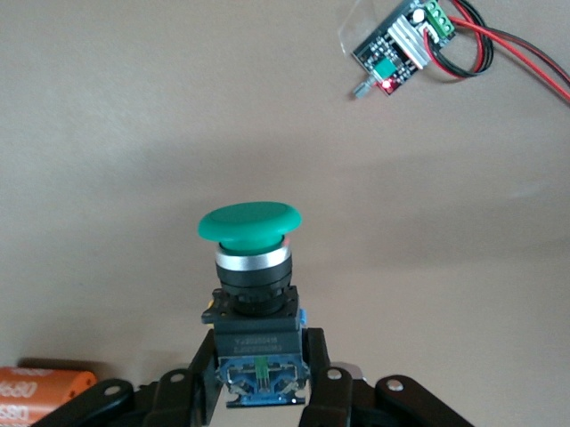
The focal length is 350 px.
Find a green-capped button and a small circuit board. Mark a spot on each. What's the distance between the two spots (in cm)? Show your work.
Green-capped button: pixel (248, 229), depth: about 12.0 cm
Small circuit board: pixel (393, 52), depth: about 20.2 cm
Difference in the image plane: about 12.6 cm
Depth difference = 20.2 - 12.0 = 8.2 cm
Total distance = sqrt(difference in the image plane^2 + depth difference^2) = sqrt(12.6^2 + 8.2^2) = 15.0 cm
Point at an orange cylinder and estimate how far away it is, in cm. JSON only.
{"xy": [32, 391], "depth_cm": 28.7}
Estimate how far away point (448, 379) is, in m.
0.28
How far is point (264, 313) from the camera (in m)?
0.13
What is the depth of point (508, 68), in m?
0.21
